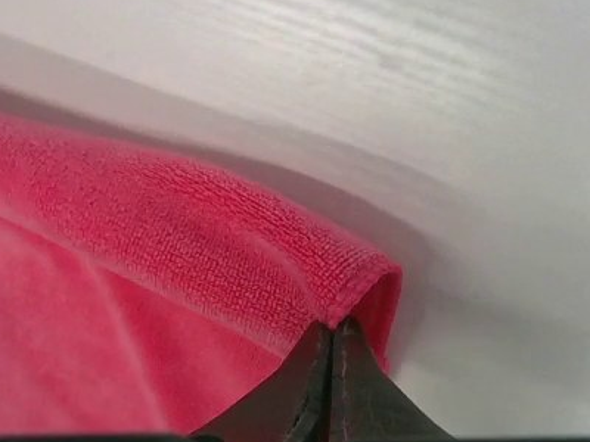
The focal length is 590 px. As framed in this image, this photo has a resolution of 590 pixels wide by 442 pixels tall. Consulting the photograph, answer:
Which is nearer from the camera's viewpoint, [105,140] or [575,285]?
[575,285]

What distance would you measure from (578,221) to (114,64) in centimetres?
15.5

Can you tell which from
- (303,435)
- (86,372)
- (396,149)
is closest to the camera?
(303,435)

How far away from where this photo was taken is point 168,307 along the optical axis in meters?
0.195

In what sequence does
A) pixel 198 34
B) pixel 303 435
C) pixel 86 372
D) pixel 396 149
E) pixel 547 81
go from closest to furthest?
pixel 303 435, pixel 547 81, pixel 396 149, pixel 198 34, pixel 86 372

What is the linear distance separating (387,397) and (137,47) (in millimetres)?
153

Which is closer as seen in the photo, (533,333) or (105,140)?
(533,333)

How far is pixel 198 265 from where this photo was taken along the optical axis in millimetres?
166

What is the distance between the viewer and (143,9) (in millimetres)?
195

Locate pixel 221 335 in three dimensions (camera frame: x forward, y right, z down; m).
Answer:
(0.187, -0.023, 0.036)

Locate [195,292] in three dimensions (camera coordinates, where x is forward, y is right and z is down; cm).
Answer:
(16.8, -2.8, 2.0)

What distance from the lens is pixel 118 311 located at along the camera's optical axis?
204 millimetres

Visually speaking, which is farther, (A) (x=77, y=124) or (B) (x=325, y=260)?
(A) (x=77, y=124)

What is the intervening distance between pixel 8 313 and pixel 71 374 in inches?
1.39

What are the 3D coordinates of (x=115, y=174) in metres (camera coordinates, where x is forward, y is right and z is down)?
(0.177, -0.052, -0.013)

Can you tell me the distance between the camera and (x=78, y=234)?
180mm

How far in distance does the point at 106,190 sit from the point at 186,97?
0.041 meters

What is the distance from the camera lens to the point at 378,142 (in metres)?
0.168

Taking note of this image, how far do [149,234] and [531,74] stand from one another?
0.113 metres

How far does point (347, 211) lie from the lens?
0.176 m

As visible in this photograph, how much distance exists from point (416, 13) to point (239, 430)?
0.122 metres

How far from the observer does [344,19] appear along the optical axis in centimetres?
16.6

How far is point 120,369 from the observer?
0.687ft
